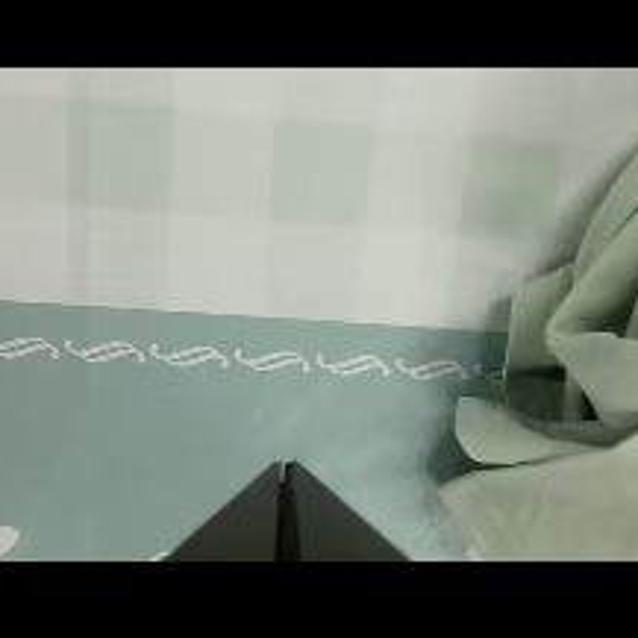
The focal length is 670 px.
Input: Estimate the real-world distance between the point at (x=289, y=360) and the point at (x=474, y=430). Roughly is fine. Reply in plain English.
Output: Best guess: 9 centimetres.
Input: Estimate how far the point at (x=377, y=442) lies from the point at (x=521, y=148) in the physical scene. Roughly is fine. Reply in plain English.
Output: My estimate is 15 centimetres.
Input: Camera distance of the point at (x=289, y=360)? Roughly is fine. Reply in plain English.
Output: Its depth is about 31 centimetres.
Input: Camera distance of the point at (x=377, y=442)? Roughly is fine. Reply in plain English.
Output: 32 centimetres from the camera.
Input: The point at (x=521, y=148) is how far from the camera? Roughly is fine. Reply in plain English.
Output: The point at (x=521, y=148) sits about 30 centimetres away.
Input: What's the depth of the point at (x=183, y=254) in this frame? Roughly is fine. Reply in plain English.
Output: Its depth is about 29 centimetres.
Input: Estimate the real-world distance between the point at (x=51, y=363) and the point at (x=183, y=254). Roughly is fine. Reply in plain English.
Output: Just about 8 centimetres.
Input: Work out how far the point at (x=51, y=363) is from the camera's viewpoint. Roughly is fine. Reply in plain English.
Output: It's roughly 29 centimetres from the lens.
